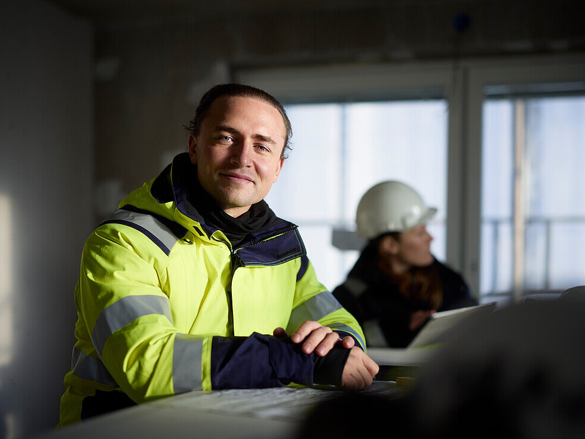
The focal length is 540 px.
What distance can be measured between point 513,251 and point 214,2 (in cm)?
272

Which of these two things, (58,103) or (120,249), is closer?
(120,249)

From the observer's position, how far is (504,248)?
12.1ft

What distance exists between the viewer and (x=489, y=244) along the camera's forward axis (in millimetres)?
3715

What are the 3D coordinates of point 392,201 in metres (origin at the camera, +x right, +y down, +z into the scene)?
(0.55, -0.10, 2.93)

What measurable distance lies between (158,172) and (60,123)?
0.76 meters

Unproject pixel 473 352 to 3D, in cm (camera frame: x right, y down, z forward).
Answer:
(16, 12, 47)

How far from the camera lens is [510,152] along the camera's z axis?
12.2 feet

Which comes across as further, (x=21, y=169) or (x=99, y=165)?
(x=99, y=165)

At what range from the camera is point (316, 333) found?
103 cm

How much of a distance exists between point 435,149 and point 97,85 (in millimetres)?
2674

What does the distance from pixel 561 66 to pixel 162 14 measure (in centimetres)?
288

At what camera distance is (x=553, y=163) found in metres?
3.62

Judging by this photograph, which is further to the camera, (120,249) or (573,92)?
(573,92)

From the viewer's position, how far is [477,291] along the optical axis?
371 cm

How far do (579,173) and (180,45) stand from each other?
119 inches

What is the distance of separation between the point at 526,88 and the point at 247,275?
313cm

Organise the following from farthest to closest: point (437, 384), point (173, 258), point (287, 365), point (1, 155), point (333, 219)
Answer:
point (333, 219)
point (1, 155)
point (173, 258)
point (287, 365)
point (437, 384)

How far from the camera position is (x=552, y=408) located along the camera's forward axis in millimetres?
427

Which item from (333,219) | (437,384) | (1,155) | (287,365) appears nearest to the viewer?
(437,384)

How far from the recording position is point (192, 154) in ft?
4.89

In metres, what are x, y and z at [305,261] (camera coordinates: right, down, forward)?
(0.04, 0.12, 1.48)

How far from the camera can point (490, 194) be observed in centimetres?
373
